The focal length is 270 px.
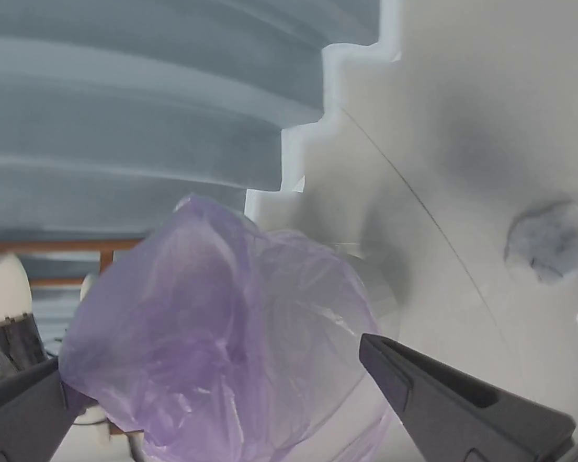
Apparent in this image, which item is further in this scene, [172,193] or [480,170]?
[172,193]

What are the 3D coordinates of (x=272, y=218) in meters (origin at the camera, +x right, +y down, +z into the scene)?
(-0.040, -0.030, 0.669)

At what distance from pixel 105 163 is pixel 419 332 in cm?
56.1

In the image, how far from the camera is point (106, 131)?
35.6cm

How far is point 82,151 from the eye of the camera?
33.7cm

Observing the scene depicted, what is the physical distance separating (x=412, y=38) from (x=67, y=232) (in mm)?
743

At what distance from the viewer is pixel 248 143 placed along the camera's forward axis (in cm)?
53.1

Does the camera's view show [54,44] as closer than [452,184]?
Yes

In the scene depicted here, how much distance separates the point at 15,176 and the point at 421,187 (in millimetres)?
740

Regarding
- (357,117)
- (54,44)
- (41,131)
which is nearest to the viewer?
(54,44)

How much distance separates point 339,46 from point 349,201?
30.3 centimetres

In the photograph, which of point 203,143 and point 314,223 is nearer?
point 203,143

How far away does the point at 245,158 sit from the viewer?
53.0 centimetres

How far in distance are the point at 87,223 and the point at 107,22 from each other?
16.02 inches

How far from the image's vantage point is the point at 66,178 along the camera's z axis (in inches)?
17.10

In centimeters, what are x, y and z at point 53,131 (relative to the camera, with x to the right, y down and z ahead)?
(-35.9, -15.2, 30.3)

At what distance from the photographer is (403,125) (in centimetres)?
40.4

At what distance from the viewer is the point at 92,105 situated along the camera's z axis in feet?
1.099

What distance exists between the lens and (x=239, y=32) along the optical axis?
351mm

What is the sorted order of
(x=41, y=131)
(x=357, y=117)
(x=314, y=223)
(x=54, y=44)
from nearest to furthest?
(x=54, y=44)
(x=41, y=131)
(x=357, y=117)
(x=314, y=223)

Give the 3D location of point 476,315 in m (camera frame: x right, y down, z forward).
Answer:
(0.256, 0.114, 0.332)

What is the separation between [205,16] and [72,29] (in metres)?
0.188

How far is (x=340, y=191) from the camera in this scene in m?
0.509
